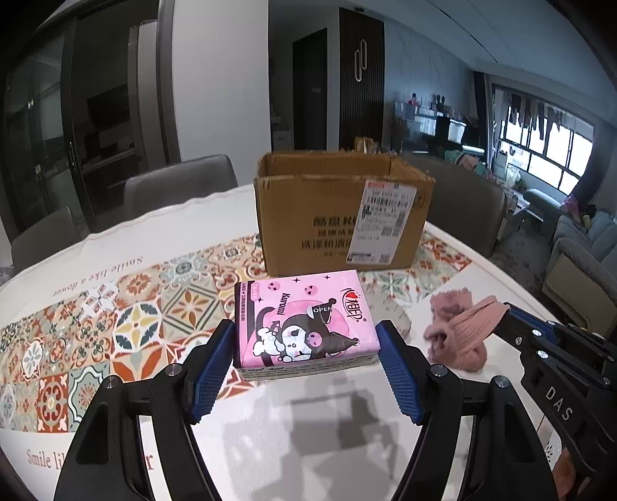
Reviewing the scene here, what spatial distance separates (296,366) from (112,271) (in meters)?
0.463

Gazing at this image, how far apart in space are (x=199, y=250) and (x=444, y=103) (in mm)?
4270

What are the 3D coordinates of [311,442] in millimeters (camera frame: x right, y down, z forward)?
(5, 162, 169)

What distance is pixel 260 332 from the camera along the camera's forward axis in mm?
110

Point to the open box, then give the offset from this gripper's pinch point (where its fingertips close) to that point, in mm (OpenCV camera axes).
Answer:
(339, 208), offset (43, -101, 154)

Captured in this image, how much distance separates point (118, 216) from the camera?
93.51 inches

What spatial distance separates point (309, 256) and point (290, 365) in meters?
0.234

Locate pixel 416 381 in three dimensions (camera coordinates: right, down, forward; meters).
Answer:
(0.039, 0.042, 0.069)

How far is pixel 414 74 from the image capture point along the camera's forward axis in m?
2.277

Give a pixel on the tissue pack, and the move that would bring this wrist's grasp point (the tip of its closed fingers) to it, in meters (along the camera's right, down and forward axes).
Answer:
[305, 322], offset (0.000, -0.006, -0.017)

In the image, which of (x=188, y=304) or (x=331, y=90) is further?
(x=331, y=90)

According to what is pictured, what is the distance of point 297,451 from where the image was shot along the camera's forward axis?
161mm

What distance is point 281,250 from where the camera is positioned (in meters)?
0.318

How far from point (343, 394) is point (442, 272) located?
270 mm

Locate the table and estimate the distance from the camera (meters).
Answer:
(347,443), 0.166 meters

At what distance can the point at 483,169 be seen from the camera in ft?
3.274

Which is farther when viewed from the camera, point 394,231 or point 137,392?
point 394,231

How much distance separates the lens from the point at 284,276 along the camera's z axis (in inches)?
13.69

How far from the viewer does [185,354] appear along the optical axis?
0.239 metres
